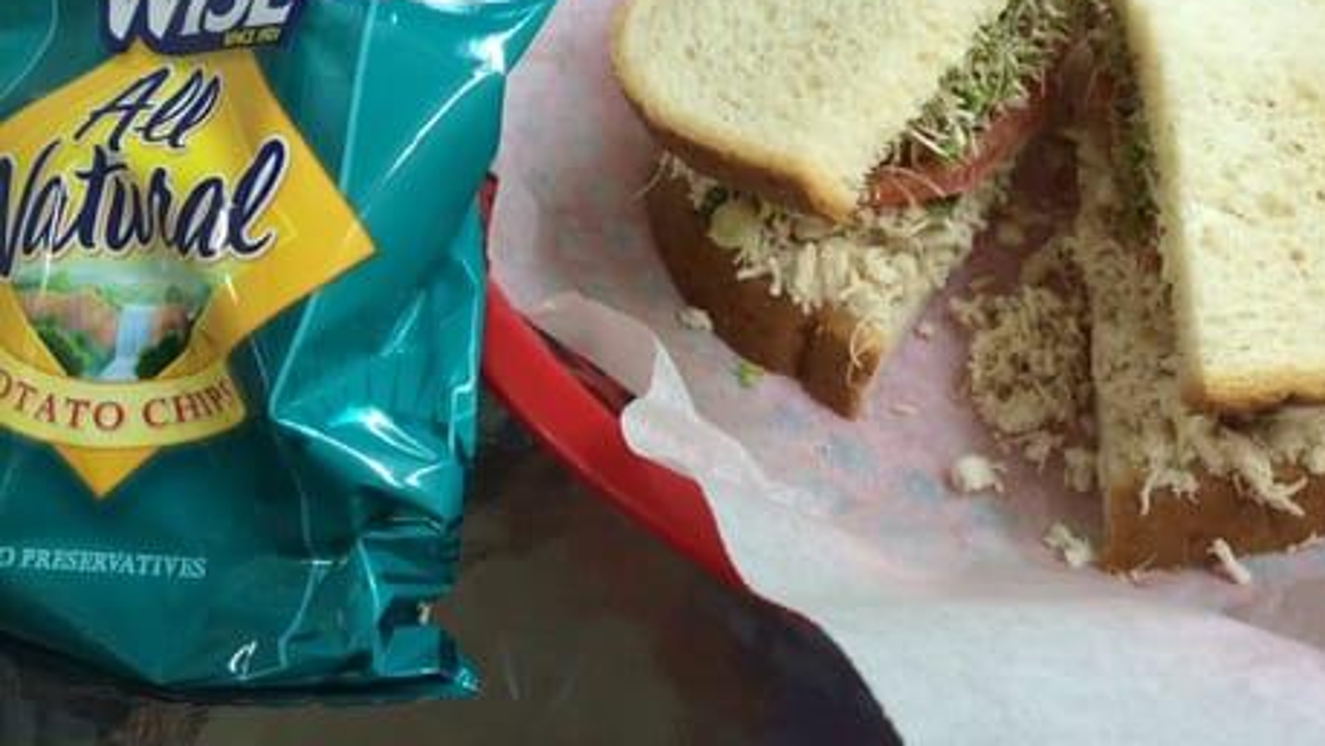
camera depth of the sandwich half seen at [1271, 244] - 47.0 cm
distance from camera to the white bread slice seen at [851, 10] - 50.0 cm
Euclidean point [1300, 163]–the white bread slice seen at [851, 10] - 9.4 cm
